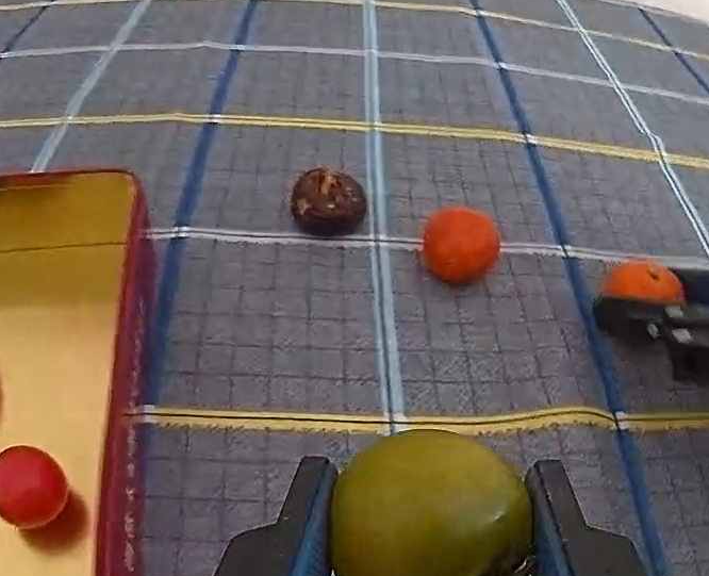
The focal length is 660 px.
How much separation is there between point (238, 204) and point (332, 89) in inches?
5.44

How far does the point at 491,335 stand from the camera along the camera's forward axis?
0.30 meters

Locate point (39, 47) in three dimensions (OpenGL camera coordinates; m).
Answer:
(-0.267, 0.200, -0.479)

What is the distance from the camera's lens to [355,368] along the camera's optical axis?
284mm

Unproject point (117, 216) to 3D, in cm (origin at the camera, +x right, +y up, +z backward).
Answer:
(-11.7, 3.5, -30.6)

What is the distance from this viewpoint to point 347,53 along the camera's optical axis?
48.6 cm

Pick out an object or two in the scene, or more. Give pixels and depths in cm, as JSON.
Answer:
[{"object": "tin", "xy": [128, 331], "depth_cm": 23.7}]

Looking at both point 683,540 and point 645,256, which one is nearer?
point 683,540

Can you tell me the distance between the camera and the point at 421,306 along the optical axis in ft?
1.02

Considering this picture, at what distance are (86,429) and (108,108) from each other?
250 millimetres

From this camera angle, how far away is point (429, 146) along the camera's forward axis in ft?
1.33

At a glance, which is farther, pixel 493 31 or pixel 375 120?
pixel 493 31

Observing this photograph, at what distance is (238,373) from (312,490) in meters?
0.18

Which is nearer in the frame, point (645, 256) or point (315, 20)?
point (645, 256)

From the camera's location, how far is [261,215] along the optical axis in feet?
1.14

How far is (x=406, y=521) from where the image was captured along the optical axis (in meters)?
0.10

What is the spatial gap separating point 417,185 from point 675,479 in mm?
215

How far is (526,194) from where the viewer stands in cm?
38.0
